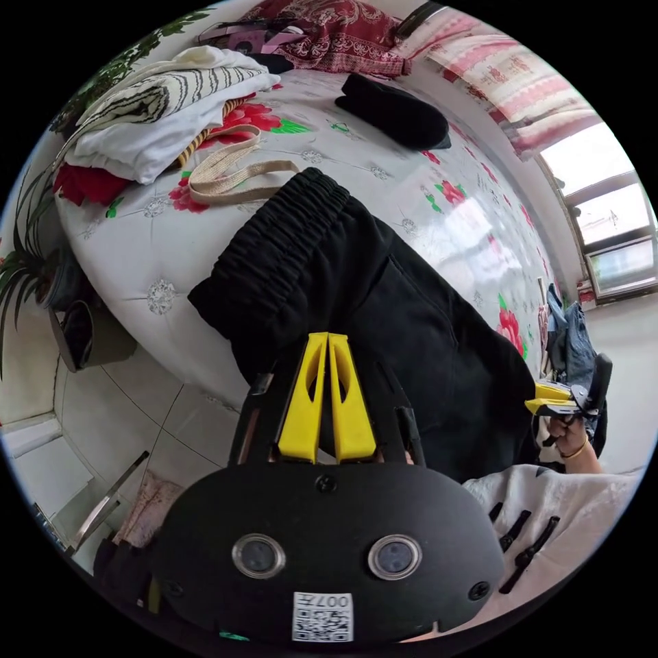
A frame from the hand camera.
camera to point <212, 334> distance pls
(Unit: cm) Approx. 15.0 cm
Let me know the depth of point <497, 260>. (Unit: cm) Approx. 36.1 cm
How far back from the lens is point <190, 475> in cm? Approx. 68.7 cm
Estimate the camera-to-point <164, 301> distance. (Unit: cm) Approx. 13.5 cm
